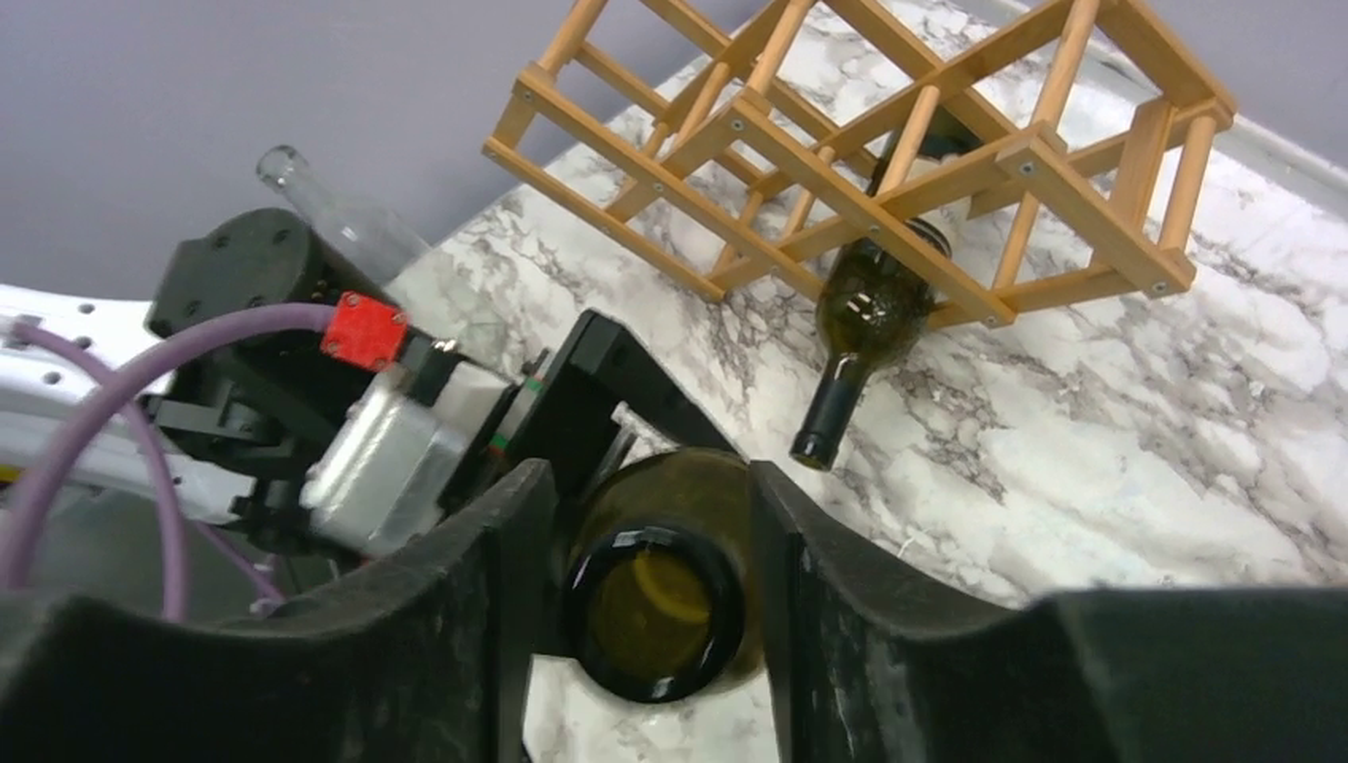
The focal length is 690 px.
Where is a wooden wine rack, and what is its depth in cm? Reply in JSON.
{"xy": [1022, 170], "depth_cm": 32.6}
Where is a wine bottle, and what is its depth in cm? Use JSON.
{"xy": [681, 488], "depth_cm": 19.3}
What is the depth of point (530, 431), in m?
0.240
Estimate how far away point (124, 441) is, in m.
0.408
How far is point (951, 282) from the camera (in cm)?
42.9
